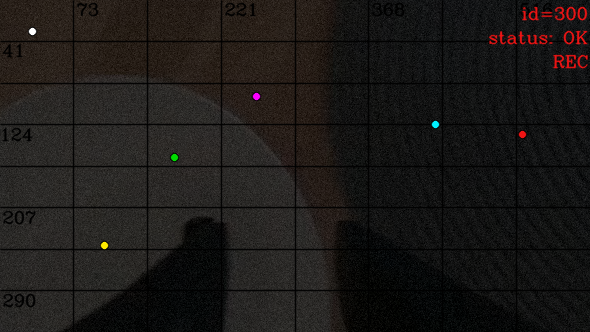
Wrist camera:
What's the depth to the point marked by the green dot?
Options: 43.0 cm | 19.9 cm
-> 19.9 cm
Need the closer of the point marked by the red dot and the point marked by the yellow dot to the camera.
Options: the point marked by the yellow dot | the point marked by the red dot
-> the point marked by the yellow dot
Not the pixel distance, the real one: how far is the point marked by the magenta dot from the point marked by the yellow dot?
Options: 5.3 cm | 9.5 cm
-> 9.5 cm
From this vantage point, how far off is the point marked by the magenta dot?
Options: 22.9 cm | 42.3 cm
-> 22.9 cm
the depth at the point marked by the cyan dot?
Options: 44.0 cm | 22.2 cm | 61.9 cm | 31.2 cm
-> 22.2 cm
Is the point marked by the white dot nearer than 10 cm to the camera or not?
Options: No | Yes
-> No
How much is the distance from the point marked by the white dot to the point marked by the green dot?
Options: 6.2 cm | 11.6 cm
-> 11.6 cm
